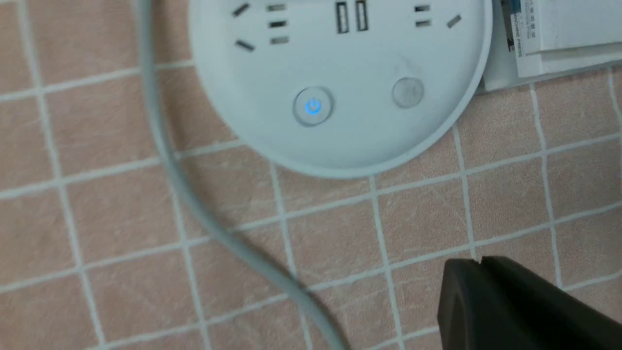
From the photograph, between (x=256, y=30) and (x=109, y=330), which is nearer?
(x=256, y=30)

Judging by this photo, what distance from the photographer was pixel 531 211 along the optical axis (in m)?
0.25

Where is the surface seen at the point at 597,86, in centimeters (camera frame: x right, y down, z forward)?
(16.6, -5.5, 25.7)

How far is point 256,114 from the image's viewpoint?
196mm

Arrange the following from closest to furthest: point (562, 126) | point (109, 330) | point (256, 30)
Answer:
point (256, 30), point (109, 330), point (562, 126)

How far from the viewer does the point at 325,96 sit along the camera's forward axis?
0.655ft

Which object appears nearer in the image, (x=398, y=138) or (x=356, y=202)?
(x=398, y=138)

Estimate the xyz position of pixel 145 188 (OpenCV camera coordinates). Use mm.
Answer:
(-82, 4, 216)

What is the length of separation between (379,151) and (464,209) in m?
0.07

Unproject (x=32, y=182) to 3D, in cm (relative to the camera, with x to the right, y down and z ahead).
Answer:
(-13.1, 0.1, 20.7)

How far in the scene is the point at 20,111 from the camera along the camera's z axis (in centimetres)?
20.4

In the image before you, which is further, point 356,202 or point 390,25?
point 356,202

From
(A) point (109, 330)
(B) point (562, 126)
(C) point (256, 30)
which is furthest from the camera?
(B) point (562, 126)

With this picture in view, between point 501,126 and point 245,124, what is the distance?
0.15 m

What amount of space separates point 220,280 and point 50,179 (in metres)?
0.09

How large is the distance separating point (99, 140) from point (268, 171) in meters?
0.08

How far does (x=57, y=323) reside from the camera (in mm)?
212

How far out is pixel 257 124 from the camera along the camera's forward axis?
19.6cm

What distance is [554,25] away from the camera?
0.22 metres

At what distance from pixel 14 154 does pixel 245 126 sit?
10.9cm

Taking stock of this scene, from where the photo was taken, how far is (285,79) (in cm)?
19.7

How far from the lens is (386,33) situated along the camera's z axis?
0.678ft

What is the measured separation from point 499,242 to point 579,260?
0.176 ft
